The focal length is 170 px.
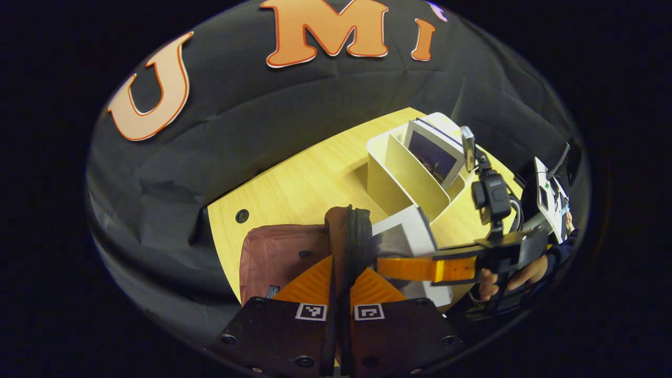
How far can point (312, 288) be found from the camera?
3.54 inches

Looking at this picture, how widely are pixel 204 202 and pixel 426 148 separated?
2.464 ft

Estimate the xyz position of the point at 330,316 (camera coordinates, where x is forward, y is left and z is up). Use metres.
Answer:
(0.061, 0.003, -0.071)

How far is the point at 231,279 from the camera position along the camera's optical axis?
1.205 feet

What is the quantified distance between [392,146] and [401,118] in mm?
456

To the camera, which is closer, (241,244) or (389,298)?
(389,298)

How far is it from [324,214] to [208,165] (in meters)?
0.395

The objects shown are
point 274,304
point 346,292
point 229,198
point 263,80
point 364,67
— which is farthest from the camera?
point 229,198

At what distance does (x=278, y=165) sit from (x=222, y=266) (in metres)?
0.462

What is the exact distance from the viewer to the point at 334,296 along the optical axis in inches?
3.22

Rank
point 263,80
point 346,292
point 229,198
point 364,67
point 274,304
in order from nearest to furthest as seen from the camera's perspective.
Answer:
point 274,304 < point 346,292 < point 263,80 < point 364,67 < point 229,198

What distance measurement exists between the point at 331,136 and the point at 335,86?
10.42 inches

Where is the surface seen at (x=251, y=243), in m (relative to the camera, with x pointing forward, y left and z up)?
(0.330, 0.191, -0.134)

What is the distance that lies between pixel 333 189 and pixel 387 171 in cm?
22.1

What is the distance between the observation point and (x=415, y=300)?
0.216ft

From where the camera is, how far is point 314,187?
53.6 centimetres

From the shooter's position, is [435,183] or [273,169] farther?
[273,169]

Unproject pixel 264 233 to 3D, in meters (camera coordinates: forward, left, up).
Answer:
(0.339, 0.160, -0.107)

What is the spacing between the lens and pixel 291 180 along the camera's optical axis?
1.840 feet

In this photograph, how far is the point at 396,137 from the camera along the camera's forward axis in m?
0.402

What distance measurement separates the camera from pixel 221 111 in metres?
0.285

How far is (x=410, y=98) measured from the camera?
0.667m

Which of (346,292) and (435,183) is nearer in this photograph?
(346,292)
